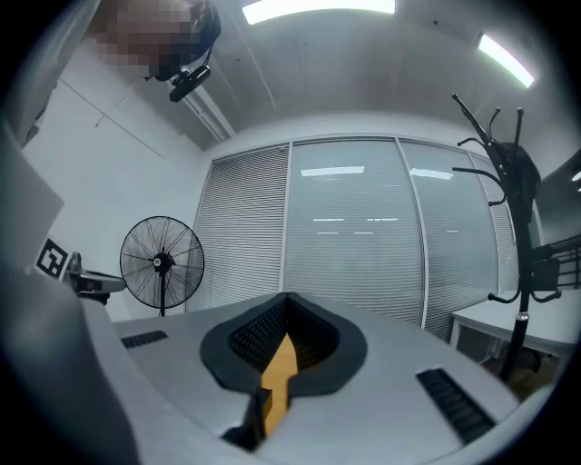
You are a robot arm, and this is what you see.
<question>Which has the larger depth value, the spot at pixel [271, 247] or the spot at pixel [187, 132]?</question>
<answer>The spot at pixel [187, 132].</answer>
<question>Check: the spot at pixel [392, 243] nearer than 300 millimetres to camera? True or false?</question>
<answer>False.</answer>
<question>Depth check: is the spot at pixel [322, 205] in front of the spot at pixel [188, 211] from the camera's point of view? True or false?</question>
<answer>True.</answer>
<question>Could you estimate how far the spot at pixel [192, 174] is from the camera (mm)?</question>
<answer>1493 millimetres.</answer>
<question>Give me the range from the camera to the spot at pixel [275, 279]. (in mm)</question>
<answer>1013 millimetres.</answer>
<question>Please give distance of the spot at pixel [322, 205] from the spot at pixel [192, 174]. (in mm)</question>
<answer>1688 millimetres.</answer>
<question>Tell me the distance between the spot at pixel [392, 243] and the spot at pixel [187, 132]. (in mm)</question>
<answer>2626 millimetres.</answer>
